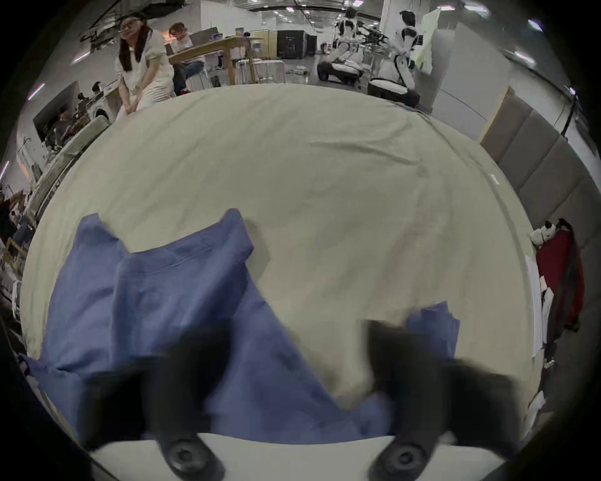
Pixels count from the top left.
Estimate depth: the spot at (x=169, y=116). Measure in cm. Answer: 34.5 centimeters
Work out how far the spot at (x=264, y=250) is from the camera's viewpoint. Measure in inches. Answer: 6.3 inches
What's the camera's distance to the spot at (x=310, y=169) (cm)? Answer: 21.9 centimeters
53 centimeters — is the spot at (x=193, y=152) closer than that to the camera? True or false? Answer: true
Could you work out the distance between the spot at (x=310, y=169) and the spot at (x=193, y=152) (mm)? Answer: 198 millimeters
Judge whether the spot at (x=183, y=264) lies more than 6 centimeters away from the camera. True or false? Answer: true
